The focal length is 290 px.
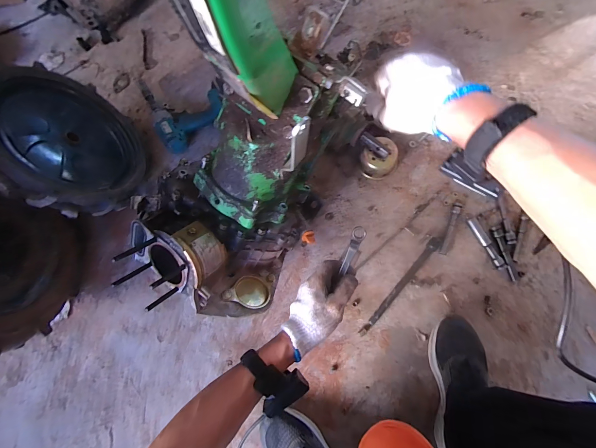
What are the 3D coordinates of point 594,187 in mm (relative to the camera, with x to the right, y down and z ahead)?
(215, -27, 208)

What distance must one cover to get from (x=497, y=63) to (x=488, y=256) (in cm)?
55.9

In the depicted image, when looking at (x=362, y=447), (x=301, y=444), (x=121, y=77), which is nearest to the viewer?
(x=362, y=447)

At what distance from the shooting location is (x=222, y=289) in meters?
0.539

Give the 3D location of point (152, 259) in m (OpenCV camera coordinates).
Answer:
(-0.250, 0.061, 0.495)

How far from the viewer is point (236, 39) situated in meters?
0.240

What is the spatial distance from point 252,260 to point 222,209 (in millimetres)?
142

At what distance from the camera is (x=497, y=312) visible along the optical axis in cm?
65.9

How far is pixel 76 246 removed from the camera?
689 mm

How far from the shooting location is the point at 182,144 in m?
0.735

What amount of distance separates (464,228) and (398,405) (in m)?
0.427

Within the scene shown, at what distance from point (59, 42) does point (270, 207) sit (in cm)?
89.0

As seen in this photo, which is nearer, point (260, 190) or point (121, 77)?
point (260, 190)

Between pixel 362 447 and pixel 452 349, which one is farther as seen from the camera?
pixel 452 349

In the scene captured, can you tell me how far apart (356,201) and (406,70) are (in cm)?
40.9

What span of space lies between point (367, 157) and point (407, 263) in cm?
27.3

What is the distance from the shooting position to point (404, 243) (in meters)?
0.694

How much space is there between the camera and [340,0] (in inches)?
33.83

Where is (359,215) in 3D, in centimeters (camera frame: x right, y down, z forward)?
(15.6, -2.1, 72.4)

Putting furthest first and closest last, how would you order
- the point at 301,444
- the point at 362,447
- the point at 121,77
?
the point at 121,77
the point at 301,444
the point at 362,447

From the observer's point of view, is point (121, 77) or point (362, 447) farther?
point (121, 77)

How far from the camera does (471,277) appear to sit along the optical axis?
2.227ft

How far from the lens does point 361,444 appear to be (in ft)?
1.337
